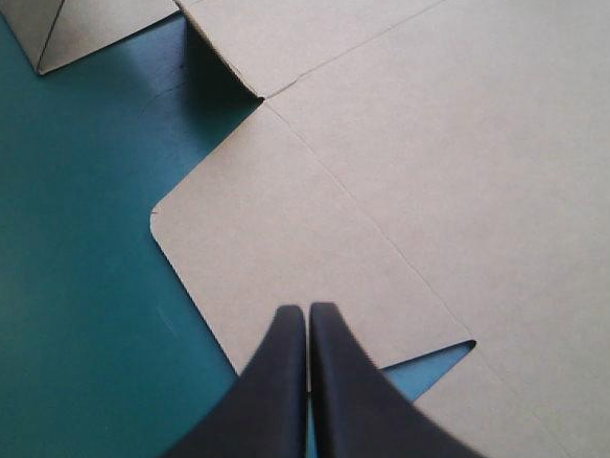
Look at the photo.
1. Range to point x=188, y=238? Round it. Answer in a sentence.
Point x=188, y=238 sits about 28 centimetres away.
2. Range to point x=80, y=165? Round it. Tell me briefly.
Estimated at 30 centimetres.
3. What's the z-distance of point x=495, y=418 from the camera? Round it. Tell me briefly.
Estimated at 24 centimetres.
4. Tell me how far into the scene point x=102, y=373 sits, measured from the camera. Round it. Tell me briefly.
Estimated at 25 centimetres.
5. Point x=226, y=311: less than 40 centimetres from camera?
yes
